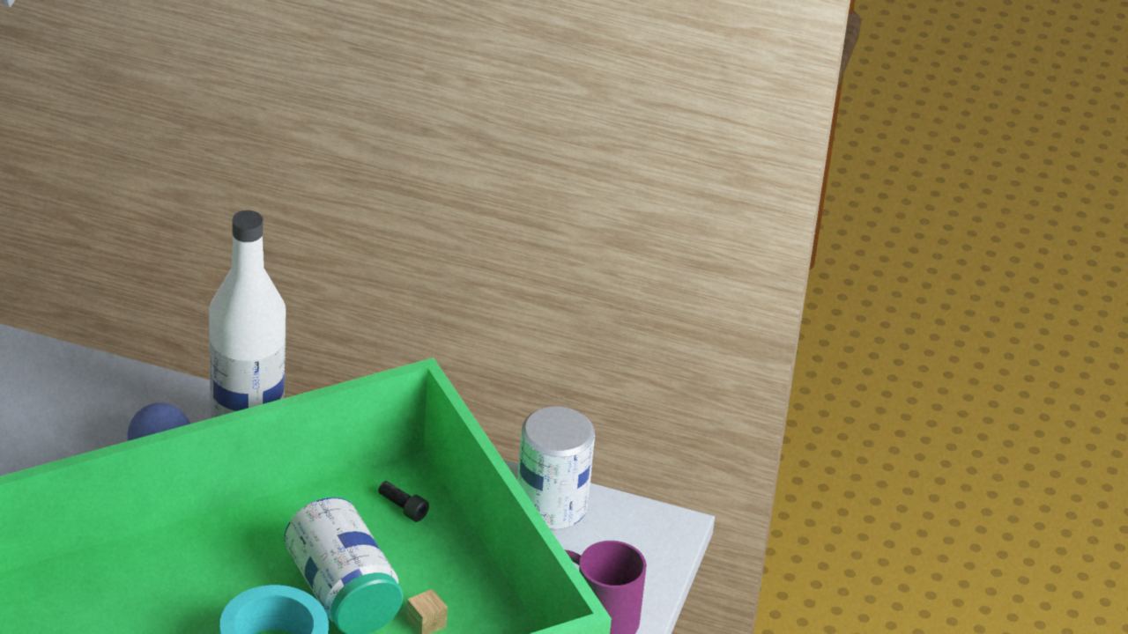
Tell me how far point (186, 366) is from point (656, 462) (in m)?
0.586

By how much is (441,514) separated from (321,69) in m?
0.533

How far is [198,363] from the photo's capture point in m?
3.768

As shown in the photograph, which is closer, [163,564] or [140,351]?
[163,564]

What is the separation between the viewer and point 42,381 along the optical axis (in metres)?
3.342

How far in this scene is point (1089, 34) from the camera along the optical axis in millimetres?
5180

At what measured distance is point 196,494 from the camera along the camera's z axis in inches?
125.22

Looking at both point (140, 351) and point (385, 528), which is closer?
point (385, 528)

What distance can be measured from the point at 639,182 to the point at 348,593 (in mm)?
613

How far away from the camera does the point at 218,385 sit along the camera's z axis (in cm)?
319.9

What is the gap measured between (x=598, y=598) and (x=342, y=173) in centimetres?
68.1

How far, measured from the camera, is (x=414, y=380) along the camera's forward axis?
3.223 meters

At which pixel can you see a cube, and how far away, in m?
[426,612], 3.080 m

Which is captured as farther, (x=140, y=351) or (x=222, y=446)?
(x=140, y=351)

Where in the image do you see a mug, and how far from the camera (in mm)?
(615, 581), 3138 mm

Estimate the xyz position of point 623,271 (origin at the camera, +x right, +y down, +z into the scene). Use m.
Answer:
(0.065, -0.050, 3.474)

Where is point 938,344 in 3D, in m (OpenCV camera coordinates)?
(0.540, 0.040, 4.559)

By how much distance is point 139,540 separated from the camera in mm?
3169

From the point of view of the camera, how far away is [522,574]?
3120 mm
